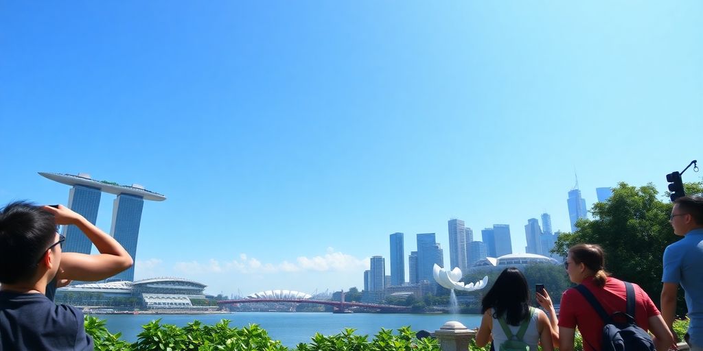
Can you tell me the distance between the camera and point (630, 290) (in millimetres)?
2459

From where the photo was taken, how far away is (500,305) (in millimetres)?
2719

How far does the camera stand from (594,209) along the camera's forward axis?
1873 centimetres

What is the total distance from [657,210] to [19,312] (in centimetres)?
2040

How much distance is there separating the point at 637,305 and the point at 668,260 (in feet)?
1.43

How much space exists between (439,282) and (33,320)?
4331 cm

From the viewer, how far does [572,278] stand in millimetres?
2664

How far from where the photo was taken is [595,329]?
2.37 m

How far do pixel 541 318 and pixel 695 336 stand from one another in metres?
0.82

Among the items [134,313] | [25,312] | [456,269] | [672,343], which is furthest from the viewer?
[134,313]

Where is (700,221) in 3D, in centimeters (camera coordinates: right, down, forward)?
(219, 29, 264)

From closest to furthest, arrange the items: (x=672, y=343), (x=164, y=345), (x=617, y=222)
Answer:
(x=672, y=343)
(x=164, y=345)
(x=617, y=222)

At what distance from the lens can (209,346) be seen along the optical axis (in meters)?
3.79

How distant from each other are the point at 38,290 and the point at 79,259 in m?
0.18

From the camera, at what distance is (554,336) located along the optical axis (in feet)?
9.03

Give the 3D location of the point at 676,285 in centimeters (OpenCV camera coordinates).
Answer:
(197, 67, 254)

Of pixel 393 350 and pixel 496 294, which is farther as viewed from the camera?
pixel 393 350

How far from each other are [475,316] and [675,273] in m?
65.4

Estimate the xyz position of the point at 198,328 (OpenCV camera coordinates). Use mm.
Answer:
(-1668, 1668, 4570)

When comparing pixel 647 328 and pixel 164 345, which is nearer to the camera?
pixel 647 328

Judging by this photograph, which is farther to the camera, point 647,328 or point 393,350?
point 393,350

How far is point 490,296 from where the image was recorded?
2.78 m

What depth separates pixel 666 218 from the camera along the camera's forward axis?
16172 millimetres
